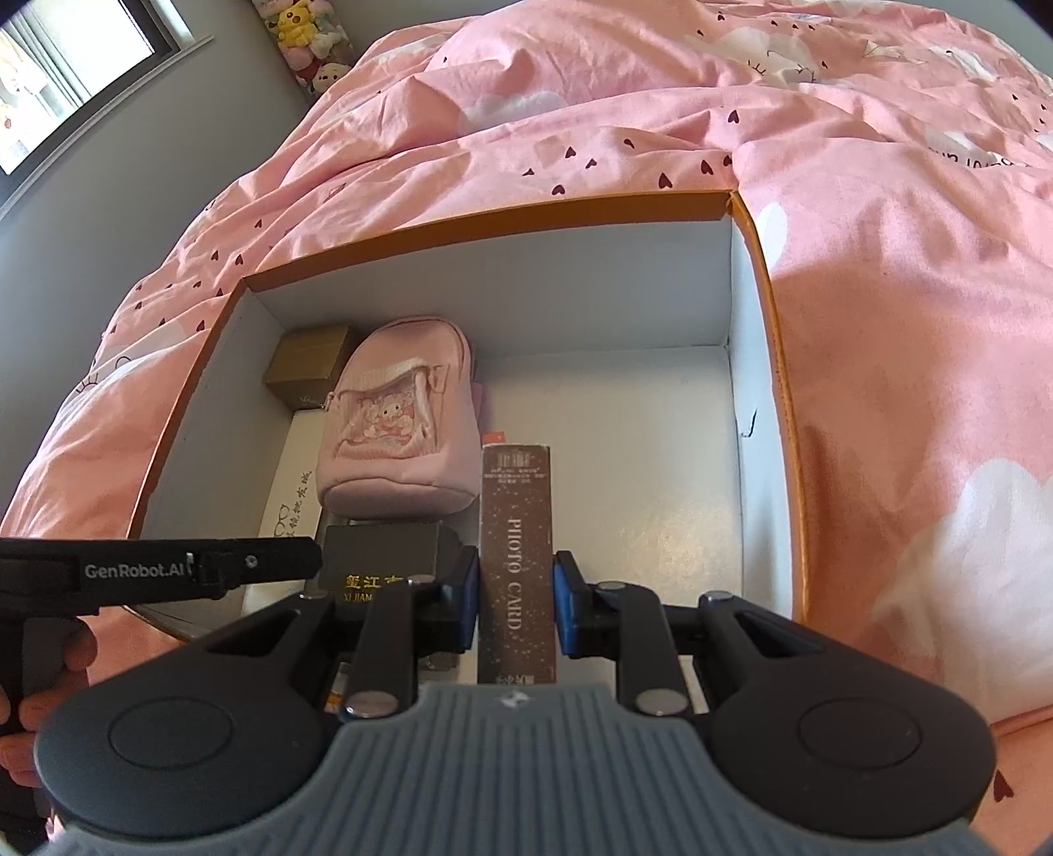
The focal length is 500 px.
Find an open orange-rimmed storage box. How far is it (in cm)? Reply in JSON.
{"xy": [487, 218], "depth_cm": 21.9}
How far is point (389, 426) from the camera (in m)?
0.254
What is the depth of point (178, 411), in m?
0.230
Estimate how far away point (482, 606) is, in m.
0.122
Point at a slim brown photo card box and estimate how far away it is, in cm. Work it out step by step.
Location: (517, 560)
Edge pixels: (480, 563), (553, 564)
Apparent span = √((553 − 480)² + (564 − 563)²) = 73 px
Physical span ≈ 1.9 cm
Distance from the camera = focal length × physical span ÷ apparent span = 500 × 1.9 ÷ 73 = 13.0 cm
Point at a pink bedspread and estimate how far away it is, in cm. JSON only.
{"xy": [889, 198], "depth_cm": 17.8}
